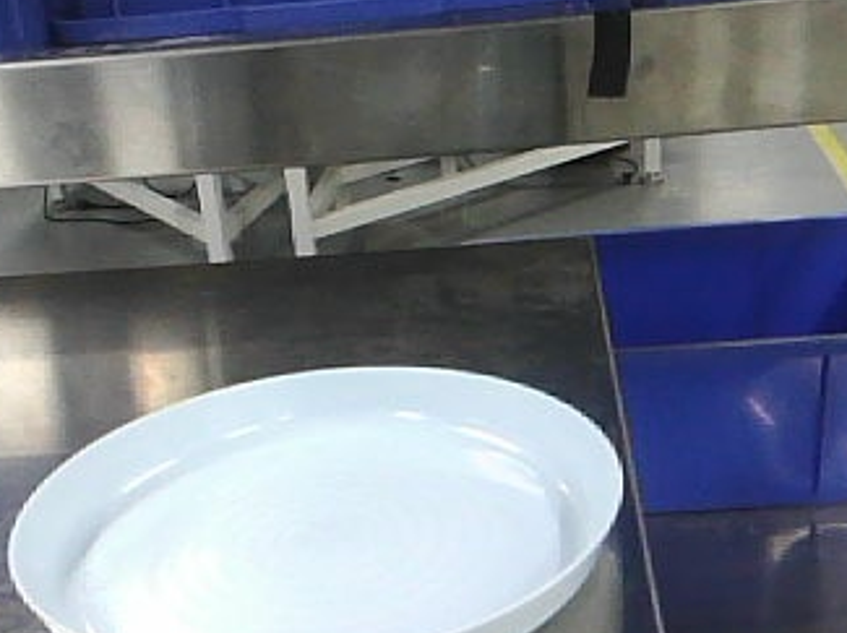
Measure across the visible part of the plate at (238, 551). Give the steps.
Actual size ~ 17.4 cm
Opposite edges: (19, 588), (620, 488)
Size in pixels = sqrt((620 - 19)**2 + (588 - 488)**2) = 609 px
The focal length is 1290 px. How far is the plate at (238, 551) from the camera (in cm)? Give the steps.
Distance = focal length * actual size / size in pixels = 1290 * 17.4 / 609 = 36.9 cm
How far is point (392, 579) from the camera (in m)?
0.38
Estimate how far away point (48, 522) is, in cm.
39.9
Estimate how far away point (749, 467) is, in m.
1.17
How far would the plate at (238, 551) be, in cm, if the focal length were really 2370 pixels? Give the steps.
Distance = focal length * actual size / size in pixels = 2370 * 17.4 / 609 = 67.7 cm
